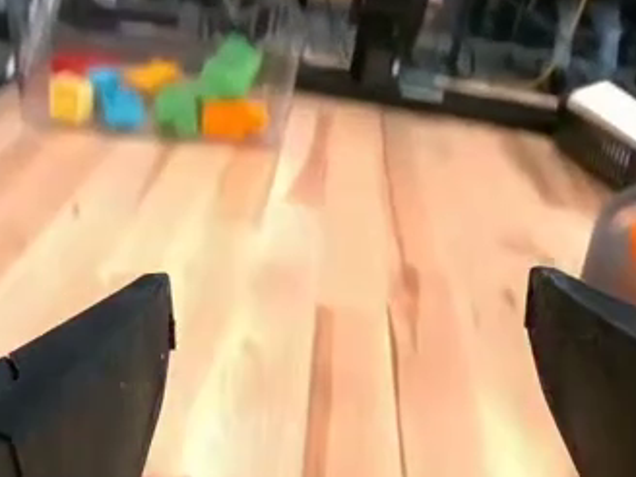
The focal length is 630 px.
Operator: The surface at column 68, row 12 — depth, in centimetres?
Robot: 66.6 cm
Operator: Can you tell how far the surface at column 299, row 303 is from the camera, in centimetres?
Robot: 37.9 cm
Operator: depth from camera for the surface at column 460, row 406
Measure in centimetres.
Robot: 32.9 cm
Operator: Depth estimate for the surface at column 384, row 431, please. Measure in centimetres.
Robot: 30.5 cm
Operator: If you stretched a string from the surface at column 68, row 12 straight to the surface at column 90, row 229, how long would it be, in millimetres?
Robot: 375 mm
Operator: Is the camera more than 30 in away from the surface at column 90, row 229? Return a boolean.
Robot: false
